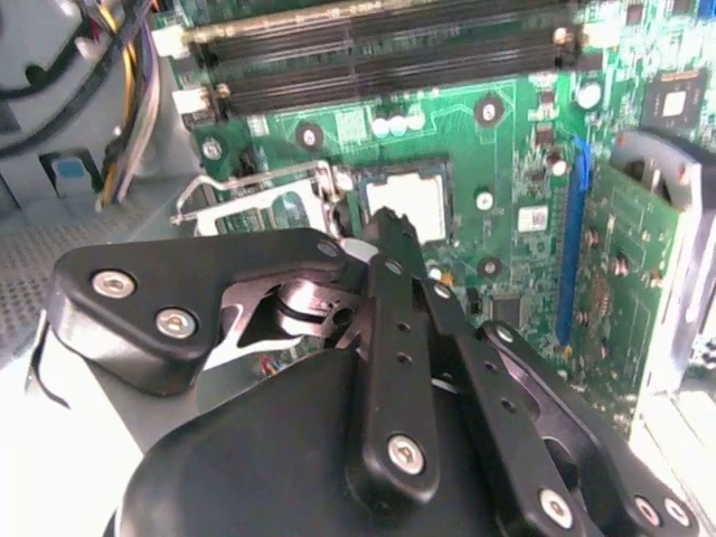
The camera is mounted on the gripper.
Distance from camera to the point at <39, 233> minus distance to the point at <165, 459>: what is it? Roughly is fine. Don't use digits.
thirteen centimetres

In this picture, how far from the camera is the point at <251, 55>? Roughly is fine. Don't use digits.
seventeen centimetres

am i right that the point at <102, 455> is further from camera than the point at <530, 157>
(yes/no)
no

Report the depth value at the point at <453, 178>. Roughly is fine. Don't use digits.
twenty centimetres

